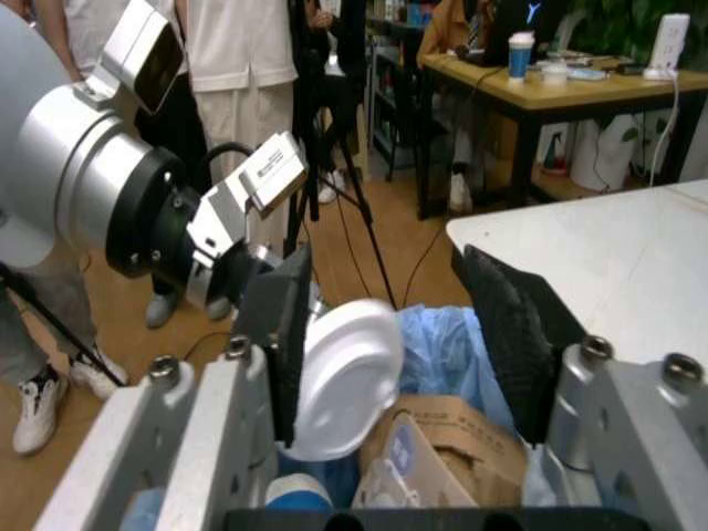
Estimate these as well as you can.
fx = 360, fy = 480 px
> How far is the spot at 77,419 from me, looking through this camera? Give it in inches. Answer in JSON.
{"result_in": 52.5}
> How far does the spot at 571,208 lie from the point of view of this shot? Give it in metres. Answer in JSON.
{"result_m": 0.563}
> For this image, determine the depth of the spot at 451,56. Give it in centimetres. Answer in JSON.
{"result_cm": 191.1}
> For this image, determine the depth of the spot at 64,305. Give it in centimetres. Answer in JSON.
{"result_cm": 127.0}
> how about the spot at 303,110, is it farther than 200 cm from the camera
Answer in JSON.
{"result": false}
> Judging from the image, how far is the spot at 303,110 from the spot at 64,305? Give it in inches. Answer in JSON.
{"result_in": 39.8}
